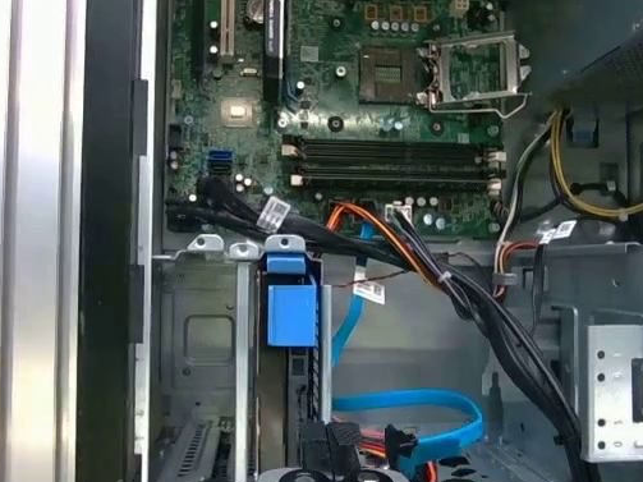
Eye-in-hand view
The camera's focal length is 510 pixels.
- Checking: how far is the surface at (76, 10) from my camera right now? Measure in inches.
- 14.5in.
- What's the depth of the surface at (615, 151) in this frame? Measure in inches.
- 16.0in.
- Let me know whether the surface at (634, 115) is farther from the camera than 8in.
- Yes.
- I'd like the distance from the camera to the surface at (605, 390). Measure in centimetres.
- 23.0cm.
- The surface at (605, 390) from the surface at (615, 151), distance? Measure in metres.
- 0.246m.
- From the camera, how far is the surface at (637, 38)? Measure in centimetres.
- 26.5cm.
